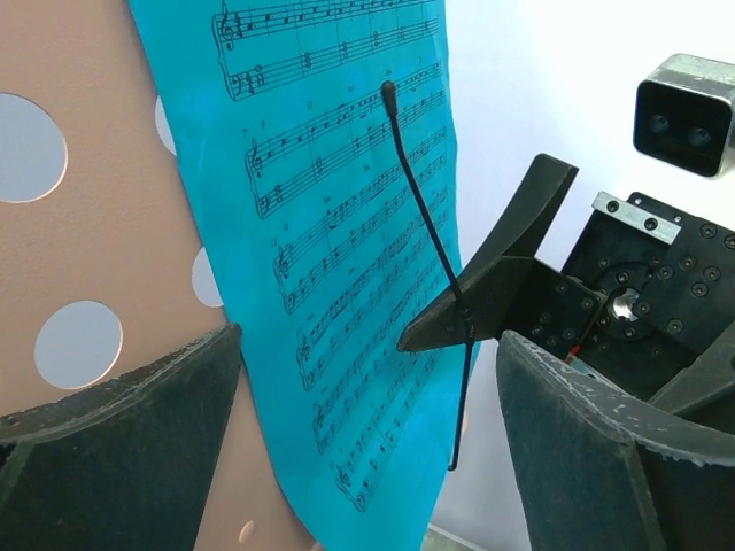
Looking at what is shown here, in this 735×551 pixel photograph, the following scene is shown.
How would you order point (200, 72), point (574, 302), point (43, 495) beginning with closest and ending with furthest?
point (43, 495)
point (200, 72)
point (574, 302)

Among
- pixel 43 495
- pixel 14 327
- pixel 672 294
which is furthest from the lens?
pixel 672 294

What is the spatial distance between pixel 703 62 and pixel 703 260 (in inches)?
3.24

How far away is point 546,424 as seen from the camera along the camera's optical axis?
9.8cm

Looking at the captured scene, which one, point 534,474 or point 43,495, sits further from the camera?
point 534,474

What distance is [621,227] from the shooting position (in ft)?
0.782

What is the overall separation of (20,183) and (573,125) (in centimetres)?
59.4

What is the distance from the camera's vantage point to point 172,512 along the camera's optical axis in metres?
0.103

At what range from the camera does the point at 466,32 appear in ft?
1.983

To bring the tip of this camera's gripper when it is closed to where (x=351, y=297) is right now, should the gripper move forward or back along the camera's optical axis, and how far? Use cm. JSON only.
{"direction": "forward", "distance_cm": 5.4}

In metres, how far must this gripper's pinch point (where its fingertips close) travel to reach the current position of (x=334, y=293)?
0.047

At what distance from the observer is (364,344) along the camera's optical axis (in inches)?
8.53

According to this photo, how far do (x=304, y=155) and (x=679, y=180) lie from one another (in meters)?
0.173

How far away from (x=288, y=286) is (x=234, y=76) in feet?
0.220

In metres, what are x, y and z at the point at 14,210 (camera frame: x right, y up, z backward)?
(-0.067, 0.012, -0.096)

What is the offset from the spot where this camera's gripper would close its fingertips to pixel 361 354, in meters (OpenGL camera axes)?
(-0.002, -0.016, -0.066)

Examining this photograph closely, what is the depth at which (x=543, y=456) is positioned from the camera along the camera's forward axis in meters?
0.099

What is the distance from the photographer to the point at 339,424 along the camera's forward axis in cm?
21.1

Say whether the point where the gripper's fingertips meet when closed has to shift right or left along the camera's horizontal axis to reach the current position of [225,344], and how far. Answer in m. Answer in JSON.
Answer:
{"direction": "left", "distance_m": 0.038}

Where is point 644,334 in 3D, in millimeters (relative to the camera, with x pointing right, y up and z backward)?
(130, -28, -225)

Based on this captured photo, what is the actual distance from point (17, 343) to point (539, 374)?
0.105 metres

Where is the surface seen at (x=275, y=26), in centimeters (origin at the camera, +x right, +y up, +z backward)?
(-2.8, 7.5, -15.0)

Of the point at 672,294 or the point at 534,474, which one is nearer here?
the point at 534,474

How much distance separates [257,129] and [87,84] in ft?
0.168

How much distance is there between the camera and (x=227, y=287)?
147 millimetres

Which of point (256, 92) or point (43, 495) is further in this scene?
point (256, 92)

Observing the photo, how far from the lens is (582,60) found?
560mm
